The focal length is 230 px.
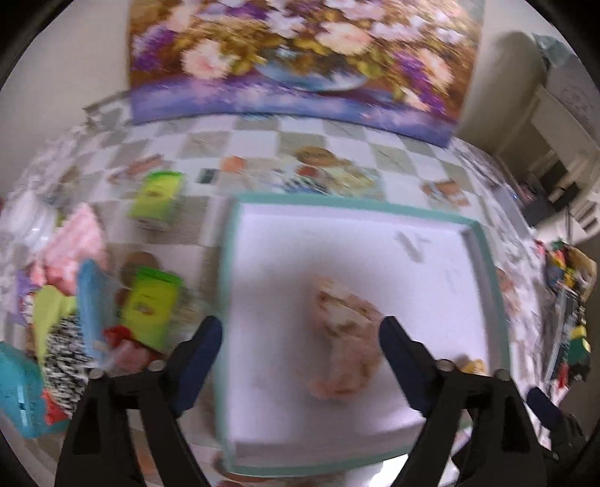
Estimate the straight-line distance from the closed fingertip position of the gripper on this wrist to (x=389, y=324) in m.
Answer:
0.053

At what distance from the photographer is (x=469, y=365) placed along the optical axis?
0.554 feet

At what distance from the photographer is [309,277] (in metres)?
0.208

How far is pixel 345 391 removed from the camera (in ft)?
0.485

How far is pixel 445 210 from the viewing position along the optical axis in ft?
0.898

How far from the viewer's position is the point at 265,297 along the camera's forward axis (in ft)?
0.640

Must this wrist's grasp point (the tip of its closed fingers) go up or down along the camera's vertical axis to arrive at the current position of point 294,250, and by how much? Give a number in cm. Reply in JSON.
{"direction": "up", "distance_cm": 4.2}

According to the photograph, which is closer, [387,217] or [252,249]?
[252,249]

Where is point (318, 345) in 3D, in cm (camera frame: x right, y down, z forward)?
(1.7, 7.4, 18.3)

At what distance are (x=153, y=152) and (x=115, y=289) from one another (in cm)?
20.4

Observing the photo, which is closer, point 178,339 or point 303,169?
point 178,339

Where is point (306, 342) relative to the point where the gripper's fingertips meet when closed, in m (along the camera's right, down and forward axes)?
(0.007, 0.037, 0.053)

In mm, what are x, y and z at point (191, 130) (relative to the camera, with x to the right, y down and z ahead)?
(-165, -194, 286)

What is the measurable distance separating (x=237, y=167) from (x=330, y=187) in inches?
4.54

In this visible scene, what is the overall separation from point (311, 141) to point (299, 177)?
78 mm

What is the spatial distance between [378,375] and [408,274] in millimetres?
107

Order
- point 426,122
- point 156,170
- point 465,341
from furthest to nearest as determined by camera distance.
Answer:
point 426,122, point 156,170, point 465,341

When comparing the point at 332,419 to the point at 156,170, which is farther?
the point at 156,170

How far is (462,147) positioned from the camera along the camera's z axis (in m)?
0.377

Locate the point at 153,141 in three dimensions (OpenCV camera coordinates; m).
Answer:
(-0.226, -0.180, 0.272)

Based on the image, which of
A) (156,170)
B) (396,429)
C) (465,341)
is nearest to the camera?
(396,429)

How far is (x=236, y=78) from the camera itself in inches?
10.43

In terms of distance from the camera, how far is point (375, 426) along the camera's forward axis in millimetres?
155

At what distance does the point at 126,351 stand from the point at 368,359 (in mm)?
180

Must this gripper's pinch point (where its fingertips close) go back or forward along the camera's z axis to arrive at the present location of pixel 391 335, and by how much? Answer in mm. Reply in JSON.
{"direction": "back", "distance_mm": 35}

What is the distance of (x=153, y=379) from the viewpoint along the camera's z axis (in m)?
0.061

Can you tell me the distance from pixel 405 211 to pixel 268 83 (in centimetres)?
27.4
